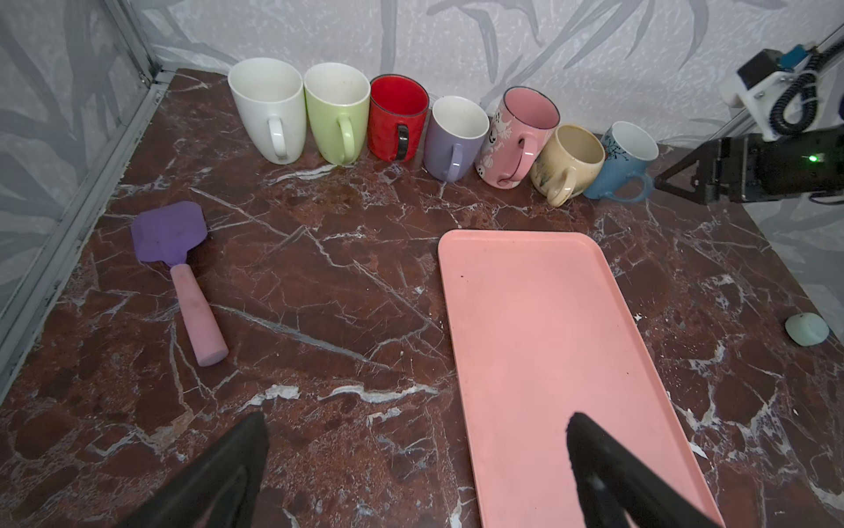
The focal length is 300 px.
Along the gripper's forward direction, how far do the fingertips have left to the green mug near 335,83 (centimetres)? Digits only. 40.8
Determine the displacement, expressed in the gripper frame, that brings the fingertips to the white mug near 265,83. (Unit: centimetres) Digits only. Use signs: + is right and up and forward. [-19.5, 11.0, 37.9]
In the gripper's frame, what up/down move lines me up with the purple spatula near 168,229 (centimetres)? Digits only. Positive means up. -2.8
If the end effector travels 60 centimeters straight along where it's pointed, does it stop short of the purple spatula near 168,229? No.
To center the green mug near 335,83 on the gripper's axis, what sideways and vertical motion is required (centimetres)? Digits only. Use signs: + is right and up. [-11.1, 11.2]
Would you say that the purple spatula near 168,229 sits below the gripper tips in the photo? No.
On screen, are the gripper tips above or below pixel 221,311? Below.
